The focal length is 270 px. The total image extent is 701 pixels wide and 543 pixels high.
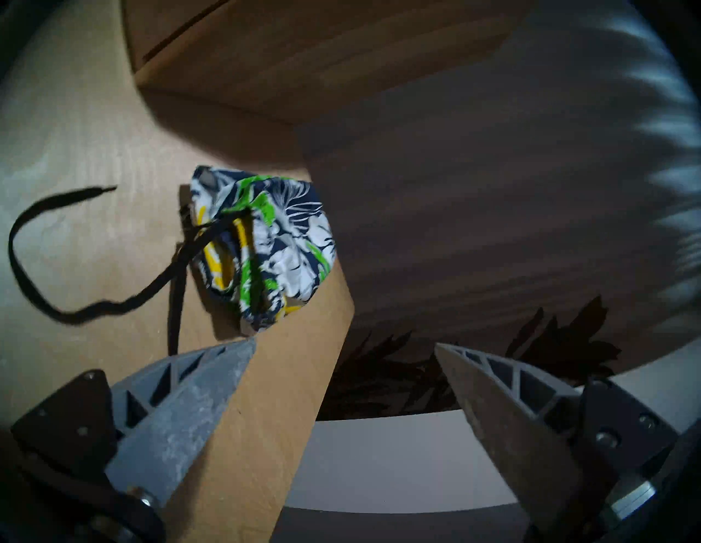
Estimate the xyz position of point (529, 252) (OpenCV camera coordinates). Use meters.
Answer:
(0.719, -0.065, 0.983)

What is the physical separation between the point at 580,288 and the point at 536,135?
654mm

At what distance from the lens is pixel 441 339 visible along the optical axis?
47.33 inches

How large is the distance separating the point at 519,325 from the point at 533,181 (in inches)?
24.43

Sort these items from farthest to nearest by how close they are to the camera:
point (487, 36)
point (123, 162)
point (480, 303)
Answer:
point (480, 303), point (487, 36), point (123, 162)

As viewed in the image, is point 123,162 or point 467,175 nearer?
point 123,162

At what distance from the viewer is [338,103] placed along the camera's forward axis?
47.2cm

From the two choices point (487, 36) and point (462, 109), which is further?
point (462, 109)

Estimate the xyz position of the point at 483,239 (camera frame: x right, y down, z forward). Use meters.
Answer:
(0.527, -0.115, 0.995)

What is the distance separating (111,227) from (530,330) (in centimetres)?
120.3

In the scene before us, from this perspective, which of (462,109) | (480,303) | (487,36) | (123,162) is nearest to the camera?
(123,162)

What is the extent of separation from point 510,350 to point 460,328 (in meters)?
0.241

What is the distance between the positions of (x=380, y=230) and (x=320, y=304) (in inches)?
26.29

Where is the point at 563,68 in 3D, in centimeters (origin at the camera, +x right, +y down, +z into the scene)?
(79.0, -73.0, 74.3)

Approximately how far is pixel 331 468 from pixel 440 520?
0.755 feet

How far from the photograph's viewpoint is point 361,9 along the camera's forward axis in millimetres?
196

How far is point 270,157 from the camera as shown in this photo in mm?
395

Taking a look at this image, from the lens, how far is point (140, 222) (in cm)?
17.9

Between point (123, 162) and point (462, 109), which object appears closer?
point (123, 162)

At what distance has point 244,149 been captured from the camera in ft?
1.088

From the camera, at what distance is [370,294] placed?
117.9 centimetres

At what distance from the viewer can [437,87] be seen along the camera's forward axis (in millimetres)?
858

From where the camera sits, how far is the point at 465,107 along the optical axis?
0.861 m
